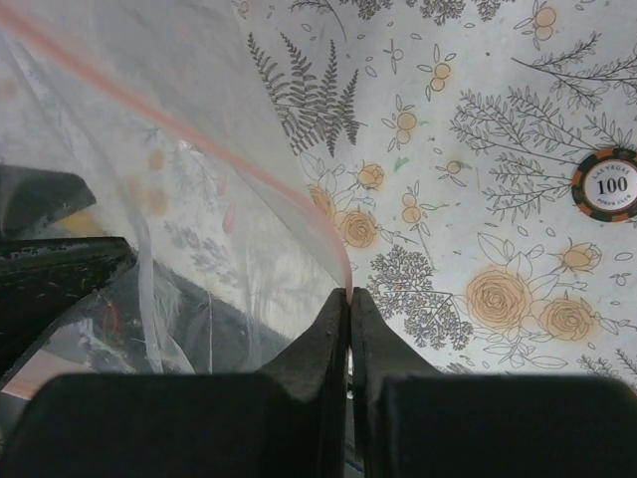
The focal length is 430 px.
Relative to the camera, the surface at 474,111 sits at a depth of 0.25 meters.
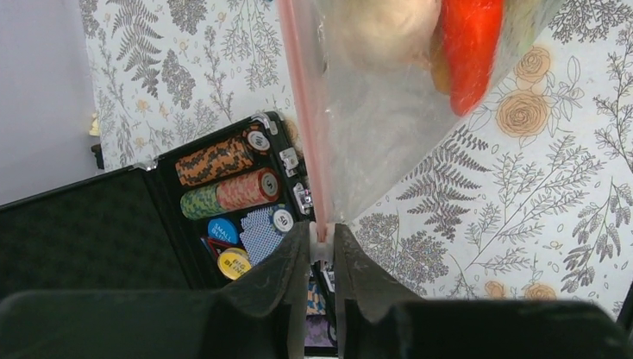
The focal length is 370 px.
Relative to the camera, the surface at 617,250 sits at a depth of 0.30 meters.
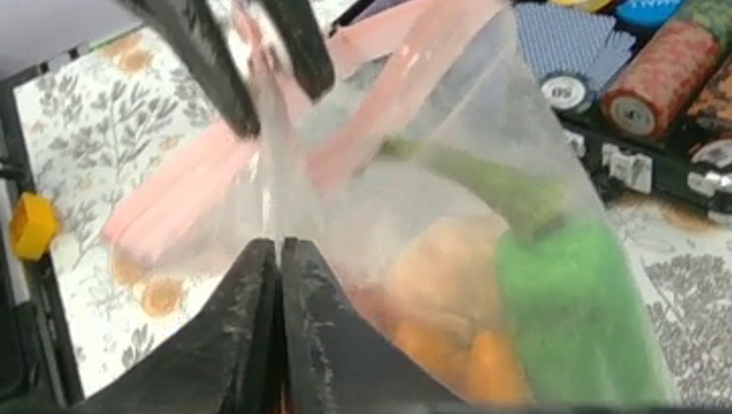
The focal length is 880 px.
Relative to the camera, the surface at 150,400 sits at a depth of 0.08 meters.
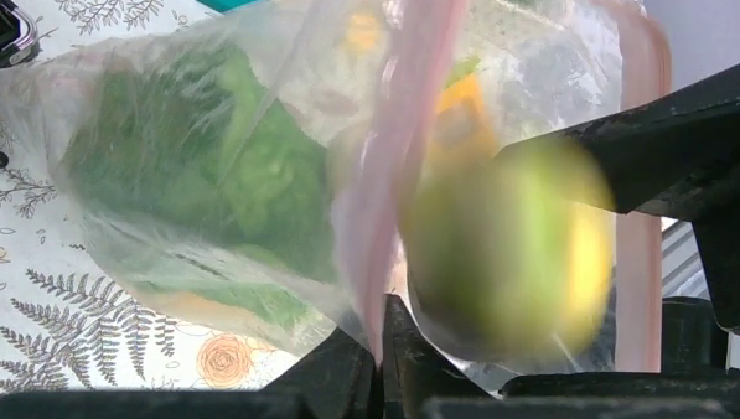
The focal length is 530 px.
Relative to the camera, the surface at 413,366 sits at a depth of 0.09 meters.
